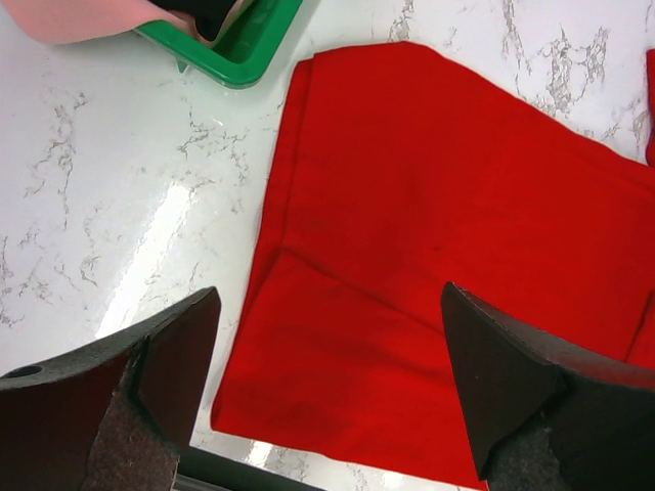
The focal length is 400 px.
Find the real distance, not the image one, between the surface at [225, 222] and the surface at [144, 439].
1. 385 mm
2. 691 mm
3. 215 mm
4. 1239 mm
3
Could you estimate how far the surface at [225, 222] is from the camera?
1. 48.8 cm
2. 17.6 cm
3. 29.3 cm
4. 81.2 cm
3
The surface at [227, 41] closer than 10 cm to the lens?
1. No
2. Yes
1
